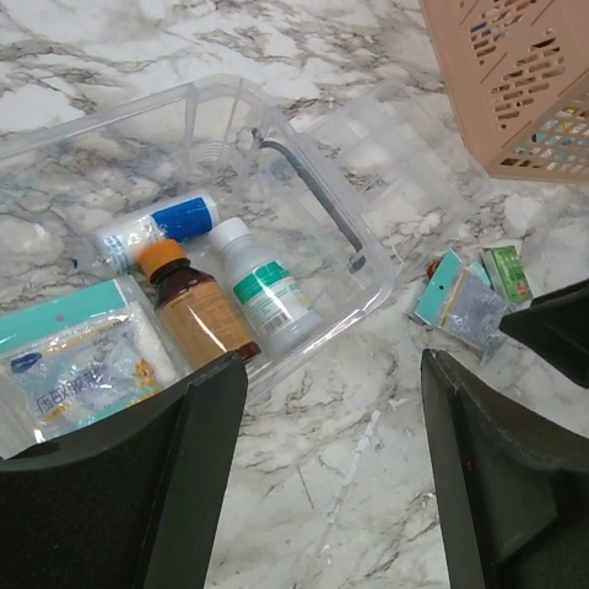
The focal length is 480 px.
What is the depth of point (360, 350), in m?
0.394
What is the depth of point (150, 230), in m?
0.322
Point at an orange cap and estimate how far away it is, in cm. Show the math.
Position in the image: (161, 252)
Edge pixels: (141, 265), (179, 245)
Apparent size = √((179 - 141)² + (265 - 245)²) = 43 px
Real size ≈ 2.8 cm
Distance from the camera = focal length × real size / apparent size = 480 × 2.8 / 43 = 31.3 cm
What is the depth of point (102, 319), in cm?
29.9
